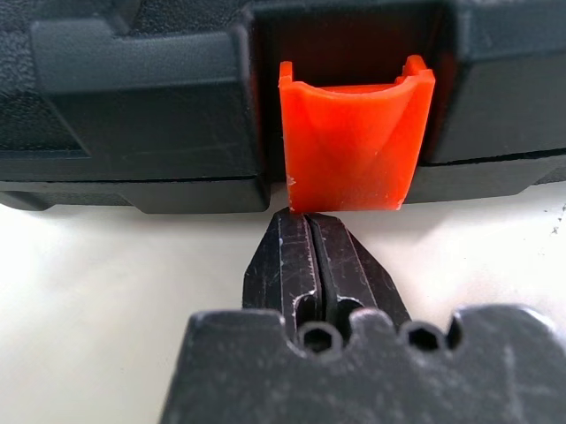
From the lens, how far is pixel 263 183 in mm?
86

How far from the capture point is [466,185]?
0.089 meters

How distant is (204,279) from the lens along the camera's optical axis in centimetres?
10.4

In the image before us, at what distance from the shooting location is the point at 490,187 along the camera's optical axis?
0.300 feet

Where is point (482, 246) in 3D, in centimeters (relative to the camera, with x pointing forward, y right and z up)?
(9.5, 5.6, -1.0)

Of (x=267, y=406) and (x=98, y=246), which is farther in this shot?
(x=98, y=246)

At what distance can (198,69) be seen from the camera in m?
0.059

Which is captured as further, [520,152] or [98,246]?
[98,246]

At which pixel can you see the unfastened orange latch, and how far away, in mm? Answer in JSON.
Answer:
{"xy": [354, 146], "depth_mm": 66}

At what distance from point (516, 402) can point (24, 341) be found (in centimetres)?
12.0

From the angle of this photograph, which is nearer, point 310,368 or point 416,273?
point 310,368

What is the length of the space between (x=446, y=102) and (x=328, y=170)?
0.080 ft

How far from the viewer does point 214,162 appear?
0.075 m

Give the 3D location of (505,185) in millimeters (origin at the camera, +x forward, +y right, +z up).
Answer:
(91, 60, 7)

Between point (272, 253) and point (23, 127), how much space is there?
5.8 cm

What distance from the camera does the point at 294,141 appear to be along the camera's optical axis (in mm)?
65

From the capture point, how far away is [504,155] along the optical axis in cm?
7.5

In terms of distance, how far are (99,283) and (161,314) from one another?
24mm
